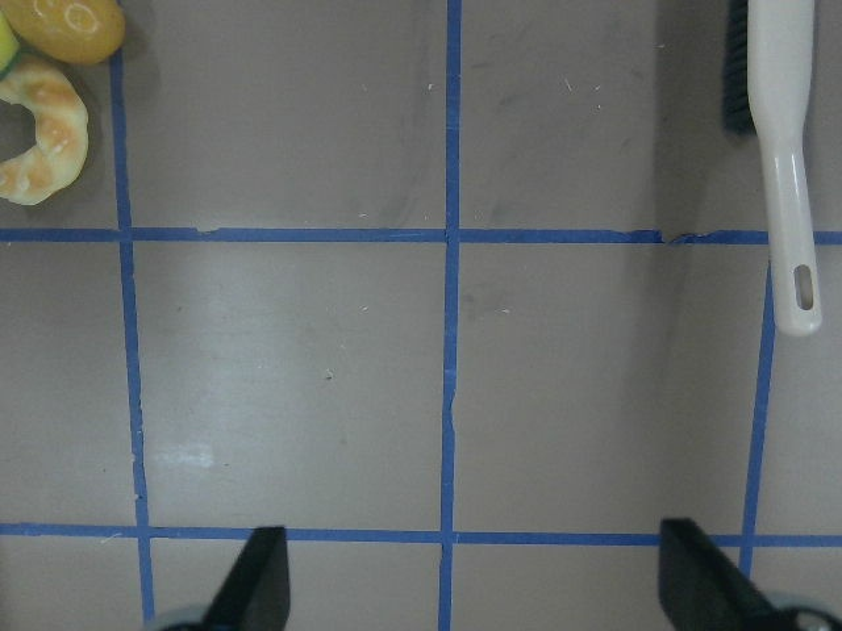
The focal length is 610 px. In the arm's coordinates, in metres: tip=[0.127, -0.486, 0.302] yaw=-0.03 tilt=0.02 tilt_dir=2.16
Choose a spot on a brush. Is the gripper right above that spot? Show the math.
Brush: at (783, 143)
Spot straight below the gripper: (448, 359)
Error right in the picture ~ 0.213 m
Error up in the picture ~ 0.142 m
Picture right, in the arm's axes = (cos(yaw), sin(yaw)) = (cos(-0.03), sin(-0.03)) = (1.000, -0.030)
Picture up, in the arm's axes = (-sin(yaw), cos(yaw)) = (0.030, 1.000)
Move = error right * picture right + error up * picture up = 0.213 * (1.000, -0.030) + 0.142 * (0.030, 1.000) = (0.217, 0.136) m
Target = tip + move = (0.127, -0.486) + (0.217, 0.136) = (0.344, -0.350) m
Length of the move = sqrt(0.217**2 + 0.136**2) = 0.256 m
Lined up (within 0.02 m)? 0.256 >= 0.02, so no
